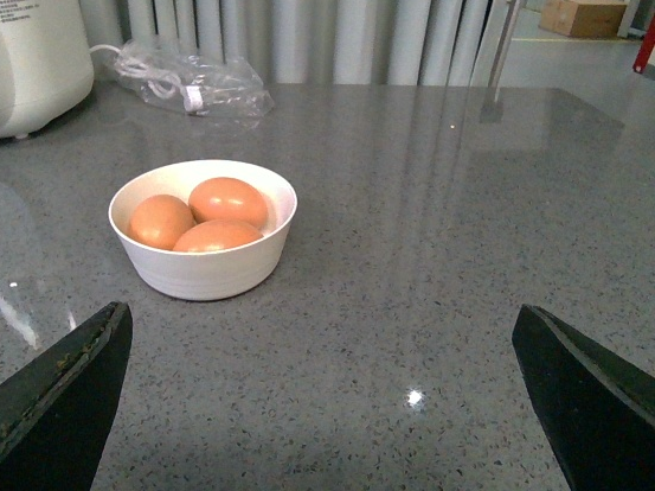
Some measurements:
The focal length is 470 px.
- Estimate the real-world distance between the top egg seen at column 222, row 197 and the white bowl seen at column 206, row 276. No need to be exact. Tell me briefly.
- About 8 cm, straight-line.
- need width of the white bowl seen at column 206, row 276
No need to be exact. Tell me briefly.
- I'd say 11 cm.
